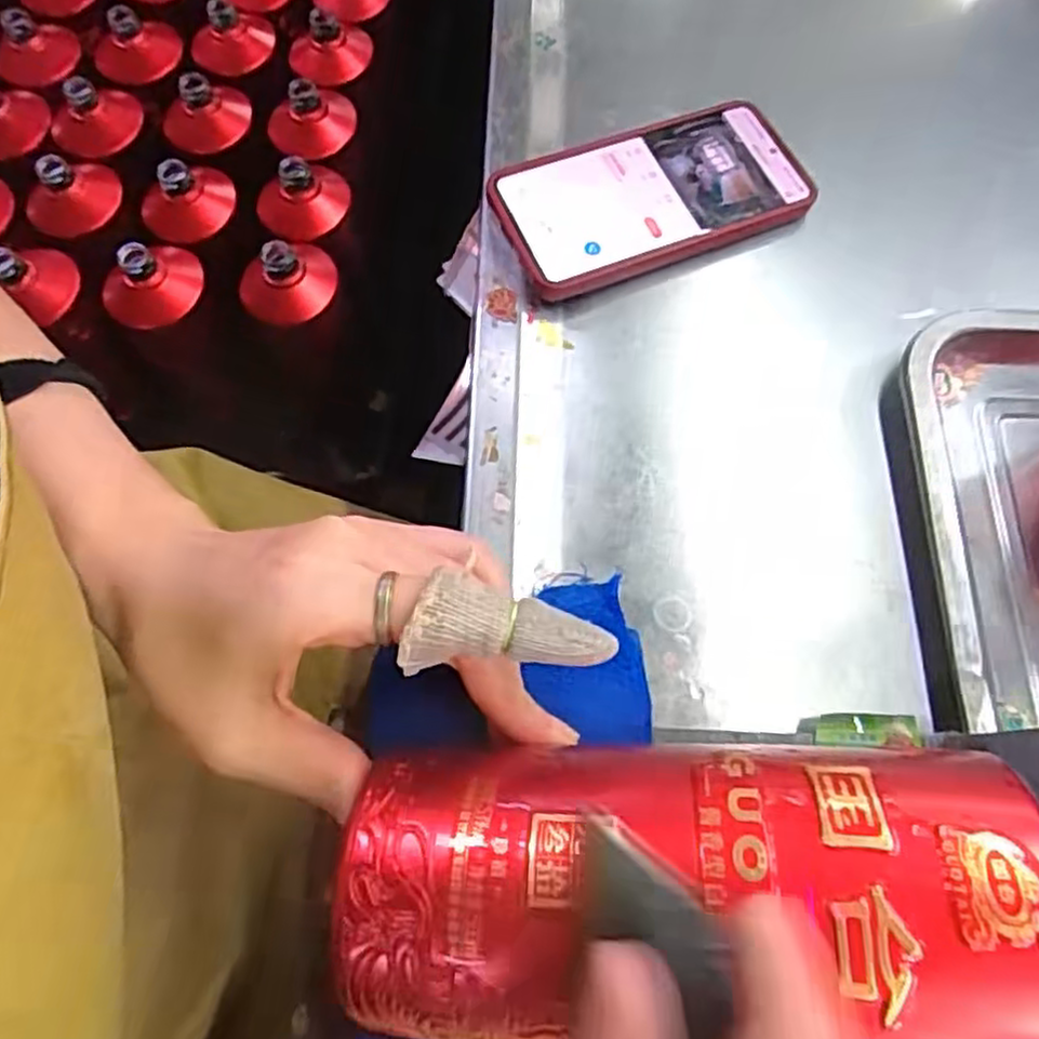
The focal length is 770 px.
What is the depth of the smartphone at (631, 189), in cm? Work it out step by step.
Edges: (509, 244), (790, 151)
Real size across the line of sight ≈ 16.0 cm
Apparent size = √((790 − 509)² + (244 − 151)²) = 296 px
Distance from the camera = focal length × real size / apparent size = 770 × 16.0 / 296 = 41.6 cm
